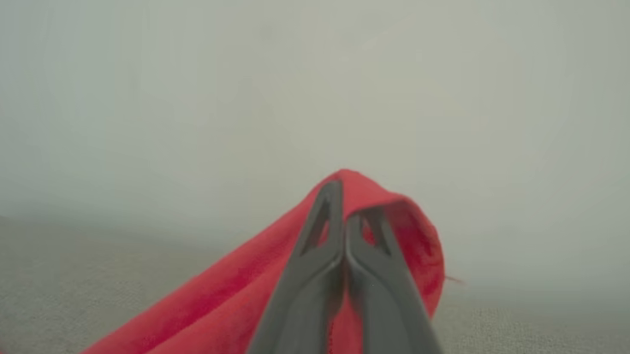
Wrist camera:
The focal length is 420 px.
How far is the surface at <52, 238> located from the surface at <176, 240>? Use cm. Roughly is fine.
18 centimeters
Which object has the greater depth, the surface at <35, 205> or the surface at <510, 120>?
the surface at <35, 205>
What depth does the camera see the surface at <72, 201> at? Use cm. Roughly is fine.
68 centimeters
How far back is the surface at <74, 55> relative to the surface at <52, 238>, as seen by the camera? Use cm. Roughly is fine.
10 centimeters
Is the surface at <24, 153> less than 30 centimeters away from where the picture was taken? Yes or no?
no
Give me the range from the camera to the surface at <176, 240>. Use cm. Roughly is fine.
63 centimeters
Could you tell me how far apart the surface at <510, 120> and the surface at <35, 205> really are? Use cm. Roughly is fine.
72 centimeters
